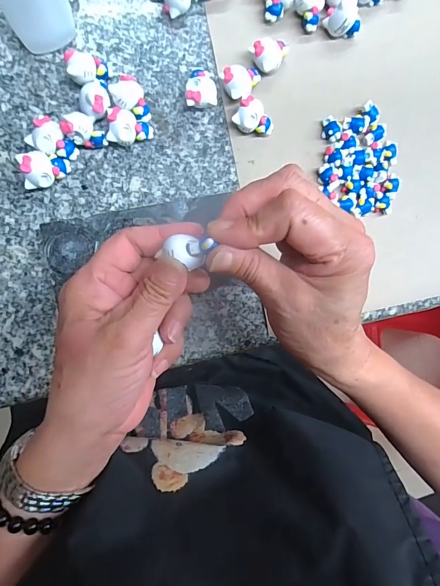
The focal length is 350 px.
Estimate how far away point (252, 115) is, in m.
0.292
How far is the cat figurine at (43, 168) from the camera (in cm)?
26.9
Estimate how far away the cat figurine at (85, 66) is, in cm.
27.9
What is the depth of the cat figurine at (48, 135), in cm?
27.3
